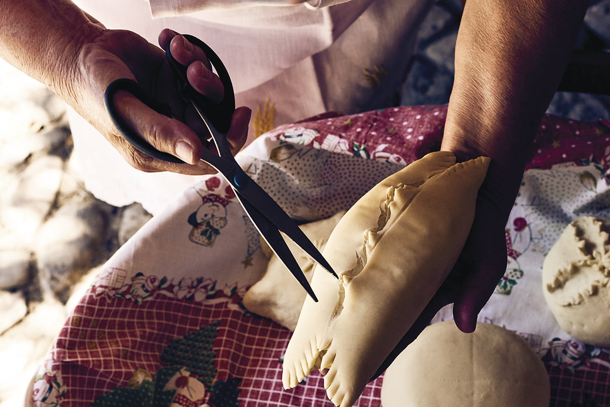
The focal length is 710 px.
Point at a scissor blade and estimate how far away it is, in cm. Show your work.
Position in the image: (278, 245)
Opposite edges: (238, 195), (317, 301)
Size in the image = √((317 - 238)² + (301 - 195)²) = 132 px
Real size ≈ 8.7 cm
Depth = focal length × real size / size in the image = 710 × 8.7 / 132 = 46.8 cm
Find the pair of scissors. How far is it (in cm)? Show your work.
Position in the image: (223, 157)
Opposite edges: (127, 79), (317, 300)
Size in the image = √((317 - 127)² + (300 - 79)²) = 291 px
Real size ≈ 19.6 cm
Depth = focal length × real size / size in the image = 710 × 19.6 / 291 = 47.8 cm
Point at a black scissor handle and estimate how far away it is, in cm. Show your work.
Position in the image: (186, 90)
Opposite edges: (113, 121), (231, 83)
Size in the image = √((231 - 113)² + (121 - 83)²) = 124 px
Real size ≈ 9.2 cm
Depth = focal length × real size / size in the image = 710 × 9.2 / 124 = 52.7 cm
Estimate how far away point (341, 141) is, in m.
0.67
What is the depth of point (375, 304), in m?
0.45
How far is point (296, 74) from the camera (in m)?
0.73
